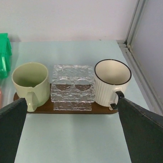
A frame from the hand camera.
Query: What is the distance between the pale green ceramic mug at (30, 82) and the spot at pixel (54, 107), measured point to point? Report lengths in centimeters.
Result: 9.6 cm.
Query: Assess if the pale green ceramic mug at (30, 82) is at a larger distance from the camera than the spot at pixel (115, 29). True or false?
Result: False.
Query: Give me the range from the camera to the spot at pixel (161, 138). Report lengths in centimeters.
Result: 8.0 cm.
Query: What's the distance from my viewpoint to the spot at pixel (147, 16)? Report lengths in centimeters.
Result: 58.9 cm.
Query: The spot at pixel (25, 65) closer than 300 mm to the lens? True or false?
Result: False.
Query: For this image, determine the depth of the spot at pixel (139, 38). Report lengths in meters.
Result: 0.654 m.
